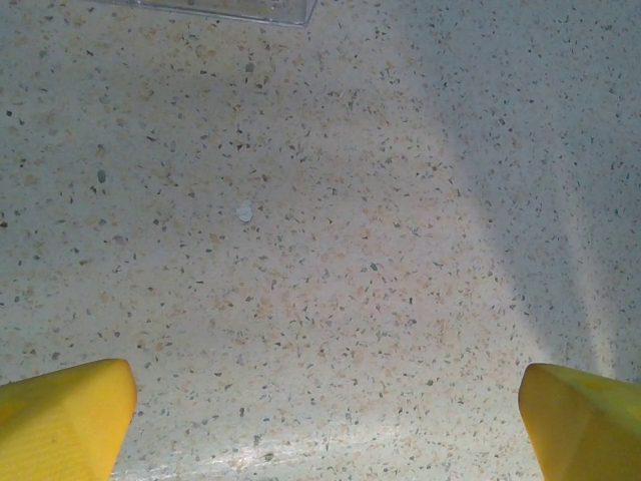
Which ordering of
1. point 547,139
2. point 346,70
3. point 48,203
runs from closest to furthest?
point 48,203 → point 346,70 → point 547,139

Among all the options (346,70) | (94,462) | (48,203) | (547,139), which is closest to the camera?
(94,462)

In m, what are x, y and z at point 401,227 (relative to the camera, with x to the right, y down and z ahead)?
(0.044, -0.007, 0.214)

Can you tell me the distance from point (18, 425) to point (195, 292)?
0.391 ft

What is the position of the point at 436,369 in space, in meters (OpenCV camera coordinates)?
(0.065, 0.073, 0.220)

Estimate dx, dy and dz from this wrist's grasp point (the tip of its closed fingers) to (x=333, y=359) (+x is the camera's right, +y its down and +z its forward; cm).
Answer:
(0.5, 2.7, 10.7)

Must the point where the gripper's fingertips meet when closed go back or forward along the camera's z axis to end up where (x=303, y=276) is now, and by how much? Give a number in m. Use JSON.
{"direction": "forward", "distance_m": 0.103}

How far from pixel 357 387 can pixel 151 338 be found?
0.105 m

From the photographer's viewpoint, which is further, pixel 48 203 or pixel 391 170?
pixel 391 170

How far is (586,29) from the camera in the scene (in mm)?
263

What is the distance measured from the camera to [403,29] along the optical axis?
0.217m

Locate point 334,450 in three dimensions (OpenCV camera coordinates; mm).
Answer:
(7, 108, 199)

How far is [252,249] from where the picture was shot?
7.42 inches

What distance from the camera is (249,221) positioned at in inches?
7.42

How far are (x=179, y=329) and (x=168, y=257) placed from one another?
1.31 inches

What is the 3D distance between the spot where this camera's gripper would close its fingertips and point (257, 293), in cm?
10.1

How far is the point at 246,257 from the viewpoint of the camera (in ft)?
0.615

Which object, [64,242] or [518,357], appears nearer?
[64,242]

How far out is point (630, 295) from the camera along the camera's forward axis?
0.889 ft

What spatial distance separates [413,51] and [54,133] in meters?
0.185

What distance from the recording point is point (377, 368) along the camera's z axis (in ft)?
0.683

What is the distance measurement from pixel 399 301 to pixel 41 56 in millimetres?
201

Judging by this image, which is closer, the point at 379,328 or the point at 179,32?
the point at 179,32

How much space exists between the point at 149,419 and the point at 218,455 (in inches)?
1.44

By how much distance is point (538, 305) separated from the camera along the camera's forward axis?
244 mm

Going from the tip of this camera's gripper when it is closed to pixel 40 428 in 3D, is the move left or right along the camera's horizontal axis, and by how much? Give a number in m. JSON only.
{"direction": "left", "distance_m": 0.048}

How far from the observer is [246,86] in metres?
0.189
